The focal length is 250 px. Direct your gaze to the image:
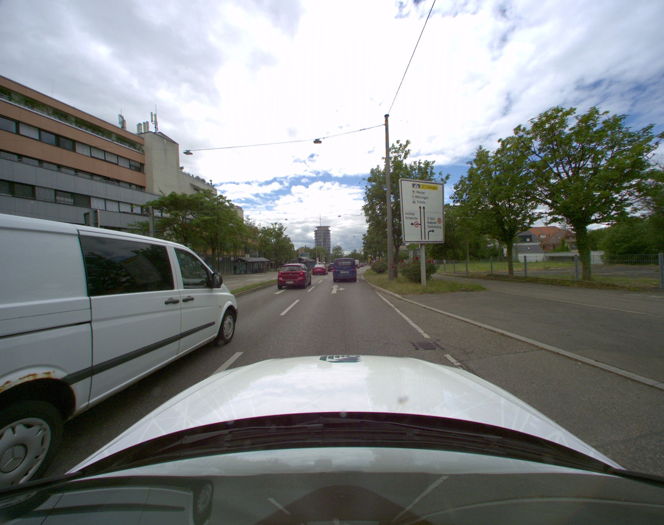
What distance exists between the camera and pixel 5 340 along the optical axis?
5.11 ft

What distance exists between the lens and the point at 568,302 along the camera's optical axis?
704cm

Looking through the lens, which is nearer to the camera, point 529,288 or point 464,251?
point 529,288

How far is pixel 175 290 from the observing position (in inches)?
128

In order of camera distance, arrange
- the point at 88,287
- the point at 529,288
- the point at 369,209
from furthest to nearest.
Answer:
the point at 369,209, the point at 529,288, the point at 88,287

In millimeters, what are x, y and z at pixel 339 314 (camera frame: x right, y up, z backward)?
(93, -1554, -7332)

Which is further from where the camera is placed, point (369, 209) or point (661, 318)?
point (369, 209)

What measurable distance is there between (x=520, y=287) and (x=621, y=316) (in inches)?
214

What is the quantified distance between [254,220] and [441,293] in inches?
2298

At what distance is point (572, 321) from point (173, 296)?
7.32 meters

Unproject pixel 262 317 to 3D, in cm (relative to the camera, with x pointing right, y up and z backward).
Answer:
(-208, -157, -700)

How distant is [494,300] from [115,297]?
9.22 m

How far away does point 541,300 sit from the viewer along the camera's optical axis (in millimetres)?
7598

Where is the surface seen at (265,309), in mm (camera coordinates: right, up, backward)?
(-2384, -1579, -8297)

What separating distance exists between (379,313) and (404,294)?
3.28m

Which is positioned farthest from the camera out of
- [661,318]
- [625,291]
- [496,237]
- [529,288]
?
[496,237]

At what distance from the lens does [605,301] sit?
6.80m

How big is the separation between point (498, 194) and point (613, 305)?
6.24m

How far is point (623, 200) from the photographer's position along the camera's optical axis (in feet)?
33.5

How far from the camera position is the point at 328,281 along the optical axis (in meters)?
21.1

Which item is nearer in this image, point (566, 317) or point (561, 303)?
point (566, 317)

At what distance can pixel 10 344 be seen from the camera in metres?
1.56

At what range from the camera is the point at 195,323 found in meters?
3.62
